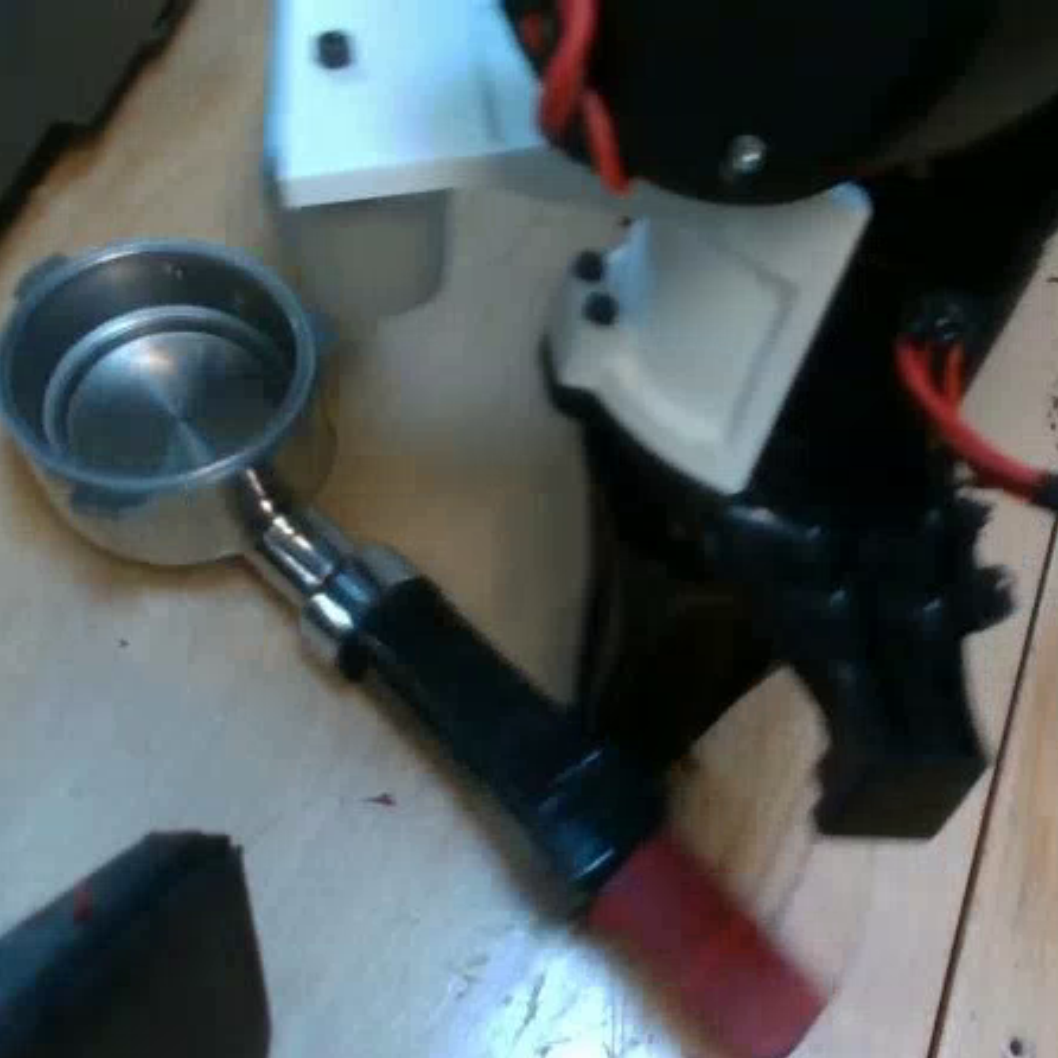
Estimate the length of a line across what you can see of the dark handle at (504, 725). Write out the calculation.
Actual span ≈ 7.1 cm
Opposite edges: (379, 600), (629, 850)
Apparent span = √((629 - 379)² + (850 - 600)²) = 354 px
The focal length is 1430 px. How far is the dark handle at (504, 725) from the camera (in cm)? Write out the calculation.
Depth = focal length × actual span / apparent span = 1430 × 7.1 / 354 = 28.7 cm
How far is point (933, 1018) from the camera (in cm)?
29.6
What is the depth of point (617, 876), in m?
0.27
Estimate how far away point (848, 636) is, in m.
0.20
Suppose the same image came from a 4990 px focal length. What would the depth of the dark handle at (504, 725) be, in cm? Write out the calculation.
Depth = focal length × actual span / apparent span = 4990 × 7.1 / 354 = 100.1 cm
